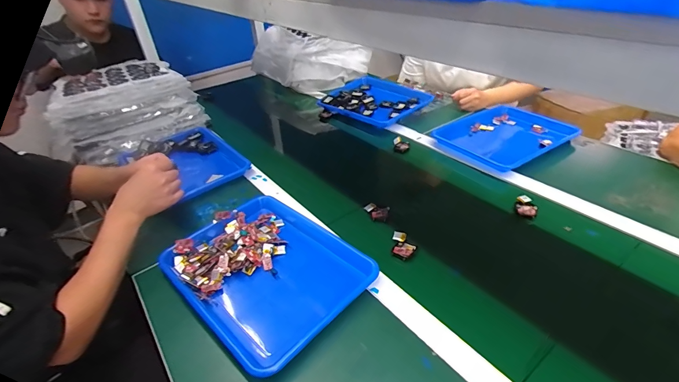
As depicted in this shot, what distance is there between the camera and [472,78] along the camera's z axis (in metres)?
1.166

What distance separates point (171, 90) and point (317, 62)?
51.2 cm

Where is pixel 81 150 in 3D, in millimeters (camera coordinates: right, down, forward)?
(-710, -112, 965)

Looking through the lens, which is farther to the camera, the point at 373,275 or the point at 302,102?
the point at 302,102

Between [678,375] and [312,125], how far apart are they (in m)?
1.373

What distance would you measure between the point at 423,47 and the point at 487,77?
35.87 inches

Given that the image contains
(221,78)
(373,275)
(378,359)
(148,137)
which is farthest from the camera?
(221,78)

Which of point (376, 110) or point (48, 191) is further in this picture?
point (376, 110)

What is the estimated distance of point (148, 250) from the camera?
690 mm

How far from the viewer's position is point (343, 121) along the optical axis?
1114mm

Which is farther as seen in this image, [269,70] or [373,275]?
[269,70]

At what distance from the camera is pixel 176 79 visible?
1.012 metres

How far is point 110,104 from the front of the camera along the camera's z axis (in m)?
0.947

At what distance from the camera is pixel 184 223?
2.468 feet

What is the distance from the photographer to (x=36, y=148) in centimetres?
94.6

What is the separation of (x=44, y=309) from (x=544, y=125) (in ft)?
3.682

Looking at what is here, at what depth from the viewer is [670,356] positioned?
2.996 ft

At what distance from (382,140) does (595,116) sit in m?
1.675

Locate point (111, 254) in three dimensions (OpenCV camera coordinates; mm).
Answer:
(-365, 102, 562)

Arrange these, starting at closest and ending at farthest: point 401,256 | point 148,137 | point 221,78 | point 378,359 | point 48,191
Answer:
point 378,359 → point 401,256 → point 48,191 → point 148,137 → point 221,78

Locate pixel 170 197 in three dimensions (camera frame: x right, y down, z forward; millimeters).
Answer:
(-311, 12, 644)

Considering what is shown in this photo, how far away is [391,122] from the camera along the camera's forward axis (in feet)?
3.316

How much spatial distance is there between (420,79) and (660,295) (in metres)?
0.956
